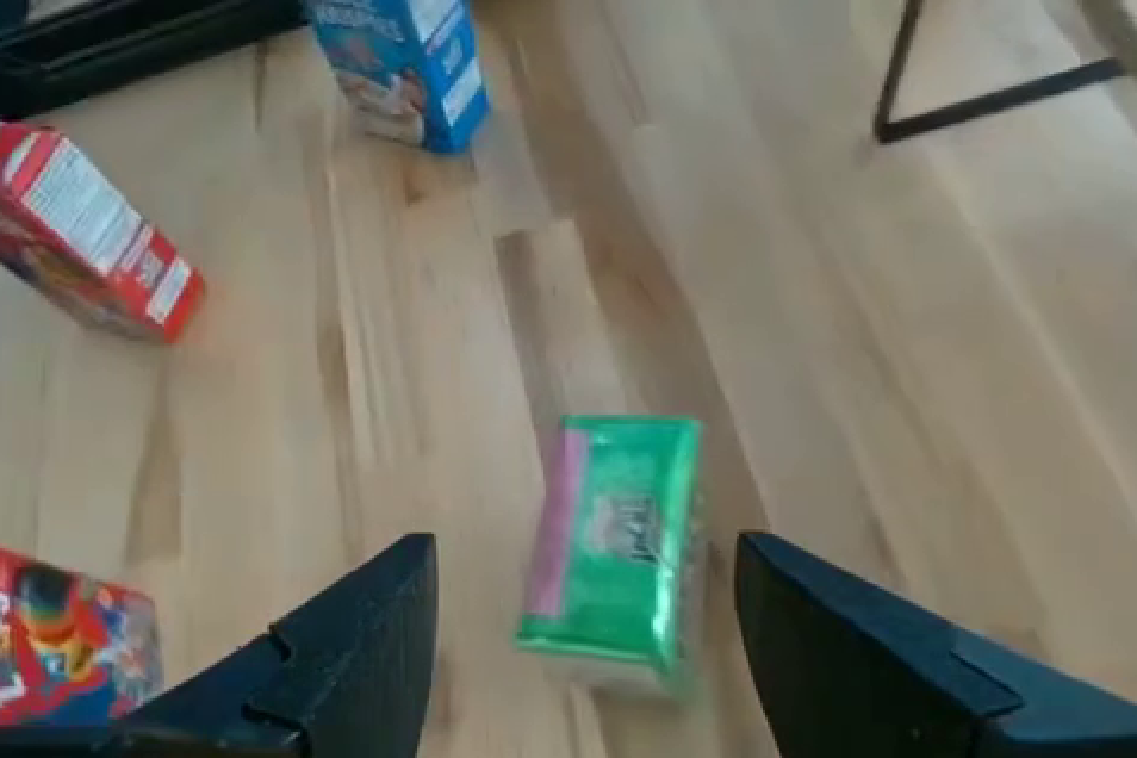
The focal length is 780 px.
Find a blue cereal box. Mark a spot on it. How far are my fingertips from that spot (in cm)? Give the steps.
Where the fingertips would meet: pixel (596, 561), depth ≈ 10.9 cm
Blue cereal box: pixel (399, 44), depth ≈ 38.3 cm
Forward = object depth - fingertip depth = 38.3 - 10.9 = 27.4 cm
Right of the fingertips ≈ -7.2 cm
Down from the fingertips ≈ -21.1 cm
Straight-line distance = sqrt(forward^2 + right^2 + down^2) = sqrt(27.4^2 + (-7.2)^2 + (-21.1)^2) = 35.3 cm
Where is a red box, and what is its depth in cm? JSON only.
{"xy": [8, 179], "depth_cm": 32.5}
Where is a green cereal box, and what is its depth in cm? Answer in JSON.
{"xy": [611, 606], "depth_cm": 20.3}
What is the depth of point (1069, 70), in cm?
38.6
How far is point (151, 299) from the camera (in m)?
0.41
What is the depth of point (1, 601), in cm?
27.8
